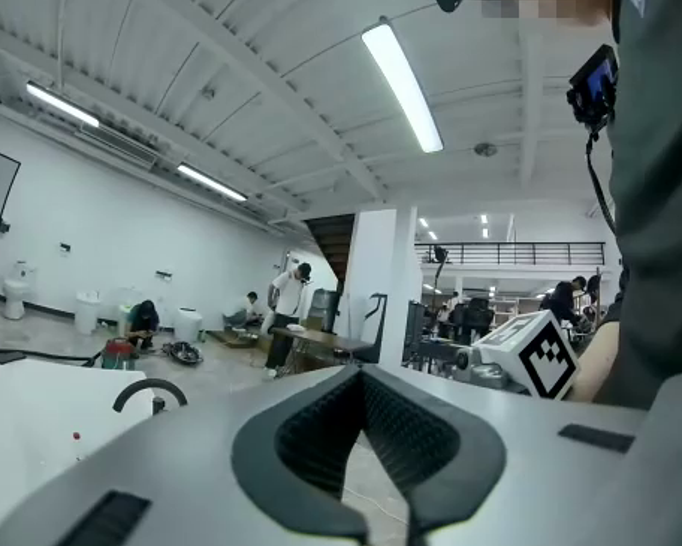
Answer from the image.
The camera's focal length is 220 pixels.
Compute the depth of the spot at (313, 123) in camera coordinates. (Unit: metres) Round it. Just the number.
1.98
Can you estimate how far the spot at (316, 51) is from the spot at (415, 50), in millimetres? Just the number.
764
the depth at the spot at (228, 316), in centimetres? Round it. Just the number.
466
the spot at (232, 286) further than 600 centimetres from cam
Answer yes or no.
no
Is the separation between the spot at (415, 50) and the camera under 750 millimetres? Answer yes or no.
no
